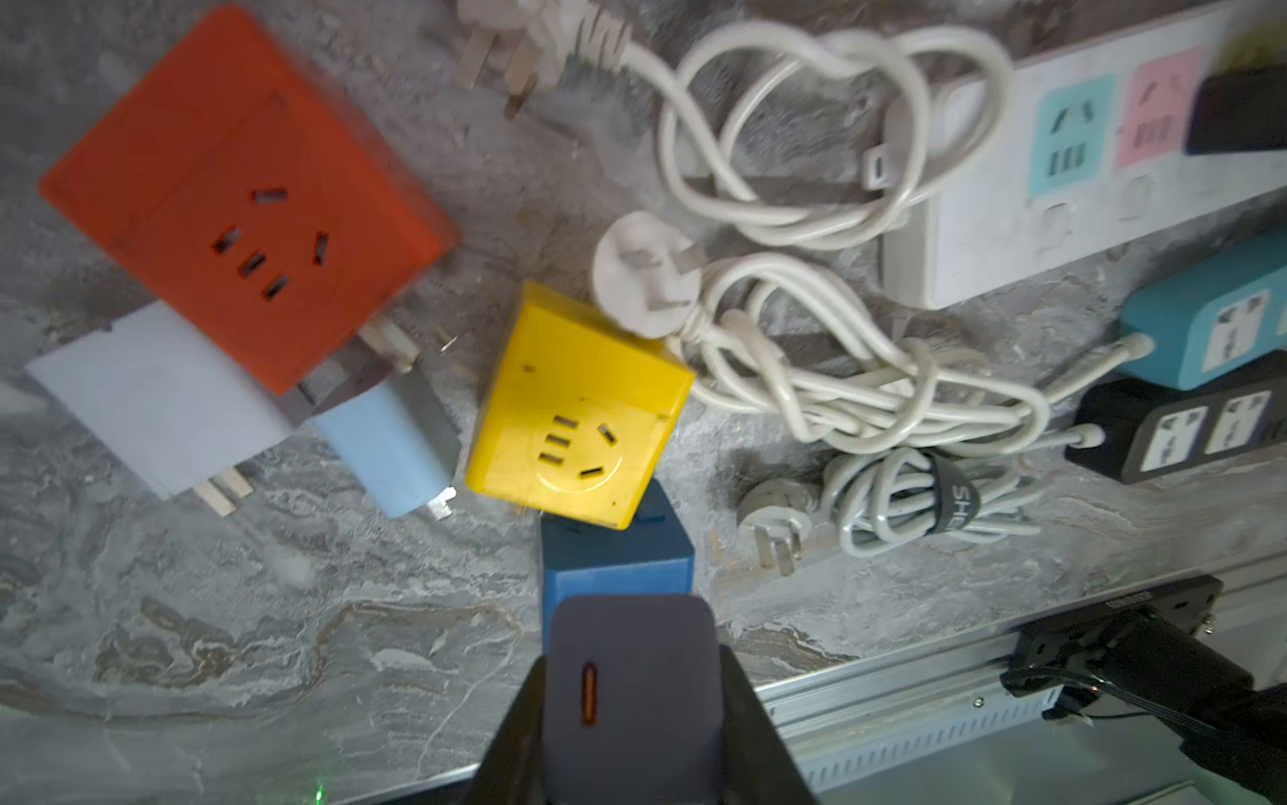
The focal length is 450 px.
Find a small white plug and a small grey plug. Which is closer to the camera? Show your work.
Small white plug: at (645, 272), depth ≈ 13.5 cm
Small grey plug: at (775, 507), depth ≈ 21.3 cm
Depths: 13.5 < 21.3
Answer: small white plug
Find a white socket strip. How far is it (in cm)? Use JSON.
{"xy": [1088, 177], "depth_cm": 18.4}
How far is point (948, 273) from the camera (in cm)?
18.5
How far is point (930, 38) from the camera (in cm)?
15.7
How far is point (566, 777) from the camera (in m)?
0.07
